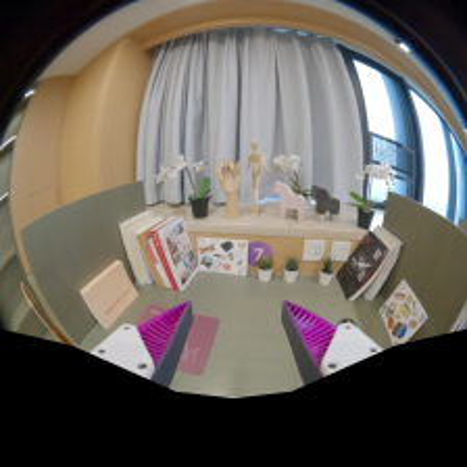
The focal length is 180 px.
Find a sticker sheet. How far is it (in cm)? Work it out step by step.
Pixel: (215, 255)
Opposite edges: (199, 256), (247, 256)
Size in the image = 247 − 199 = 48 px
Actual size ≈ 20.6 cm
Depth = focal length × actual size ÷ size in the image = 180 × 20.6 ÷ 48 = 77.3 cm
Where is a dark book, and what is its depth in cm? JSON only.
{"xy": [361, 265], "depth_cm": 55.3}
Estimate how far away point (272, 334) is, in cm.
46.0
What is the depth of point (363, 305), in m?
0.501
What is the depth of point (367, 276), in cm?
49.5
